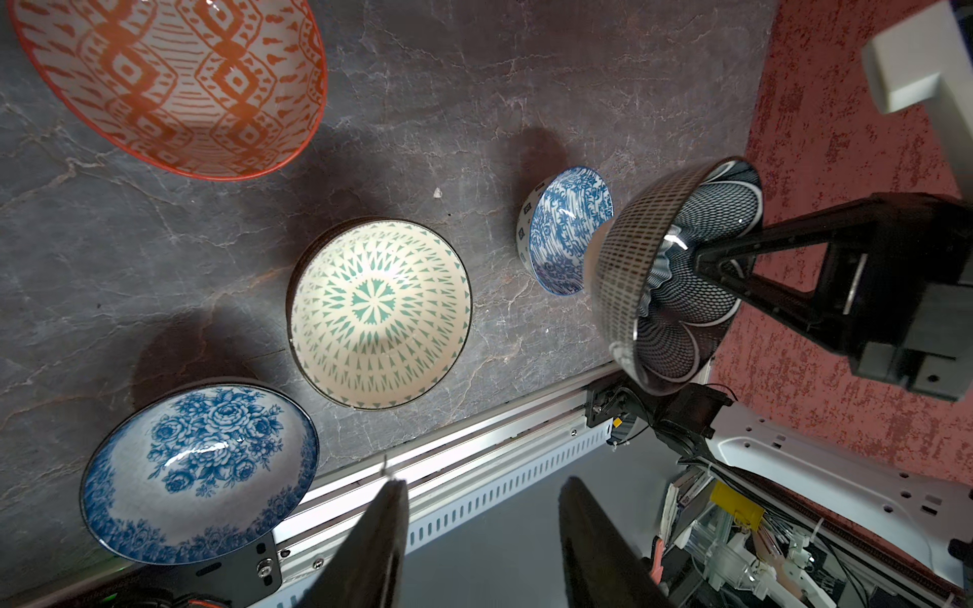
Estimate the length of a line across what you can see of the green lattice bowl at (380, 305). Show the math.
True size ~ 11.3 cm
Edge pixels: (379, 219), (379, 408)
Size in the image = 408 - 219 = 189 px
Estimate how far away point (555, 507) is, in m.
0.55
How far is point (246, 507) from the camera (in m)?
0.25
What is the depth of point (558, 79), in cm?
35.0
